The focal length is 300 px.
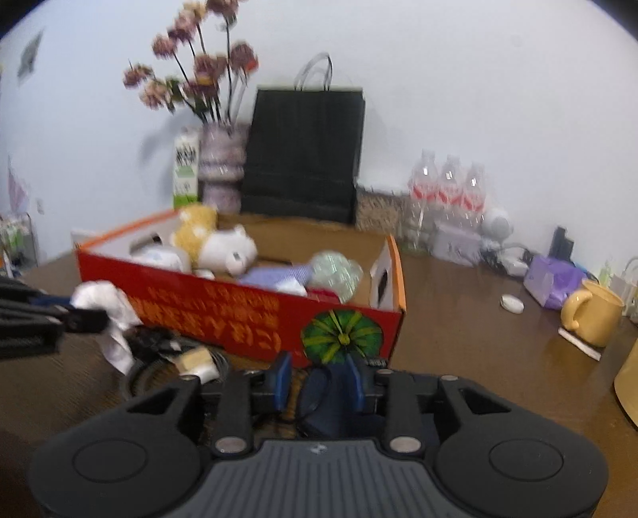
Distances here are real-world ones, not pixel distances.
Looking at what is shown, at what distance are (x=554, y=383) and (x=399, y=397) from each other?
291mm

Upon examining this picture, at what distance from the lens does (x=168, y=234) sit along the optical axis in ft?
1.297

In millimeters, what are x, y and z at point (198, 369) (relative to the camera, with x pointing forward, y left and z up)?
(192, 85, -58)

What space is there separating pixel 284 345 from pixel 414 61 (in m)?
0.719

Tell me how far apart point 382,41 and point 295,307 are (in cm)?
72.1

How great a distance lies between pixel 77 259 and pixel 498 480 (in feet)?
1.173

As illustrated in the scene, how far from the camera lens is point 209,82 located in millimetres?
486

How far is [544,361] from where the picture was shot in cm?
27.3

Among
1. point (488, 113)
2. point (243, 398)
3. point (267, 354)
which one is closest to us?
point (243, 398)

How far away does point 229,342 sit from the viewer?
9.32 inches

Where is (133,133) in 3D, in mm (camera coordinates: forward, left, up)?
(767, 637, 531)

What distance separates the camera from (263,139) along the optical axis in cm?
59.9

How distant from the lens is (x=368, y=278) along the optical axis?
42.7 centimetres

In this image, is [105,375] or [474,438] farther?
[105,375]

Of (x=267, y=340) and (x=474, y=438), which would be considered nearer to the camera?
(x=474, y=438)

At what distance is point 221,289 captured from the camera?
0.701ft

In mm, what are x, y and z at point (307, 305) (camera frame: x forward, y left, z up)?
(208, 9, -12)

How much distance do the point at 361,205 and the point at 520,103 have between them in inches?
20.24

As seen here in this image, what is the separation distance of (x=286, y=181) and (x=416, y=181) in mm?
294

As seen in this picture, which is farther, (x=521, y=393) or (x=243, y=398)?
(x=521, y=393)

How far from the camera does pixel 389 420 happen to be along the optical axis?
66mm

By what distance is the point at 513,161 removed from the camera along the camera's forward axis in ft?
1.882

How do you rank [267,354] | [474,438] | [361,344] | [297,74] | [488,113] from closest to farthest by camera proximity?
[474,438] → [361,344] → [267,354] → [488,113] → [297,74]
